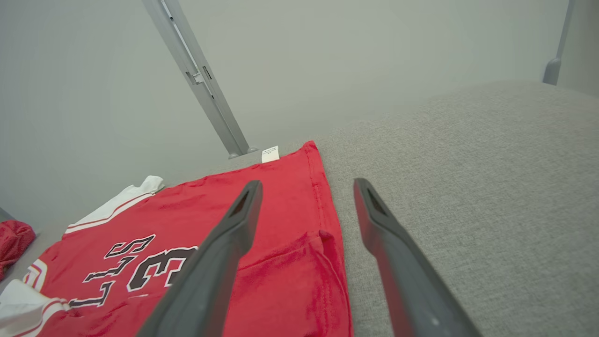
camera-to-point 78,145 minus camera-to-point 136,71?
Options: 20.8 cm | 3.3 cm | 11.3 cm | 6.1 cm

11.3 cm

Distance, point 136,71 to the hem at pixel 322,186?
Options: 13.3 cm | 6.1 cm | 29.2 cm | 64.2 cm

64.2 cm

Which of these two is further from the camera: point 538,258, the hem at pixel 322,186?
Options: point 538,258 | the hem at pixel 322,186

the hem at pixel 322,186

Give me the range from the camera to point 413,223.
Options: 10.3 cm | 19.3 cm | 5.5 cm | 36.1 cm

19.3 cm

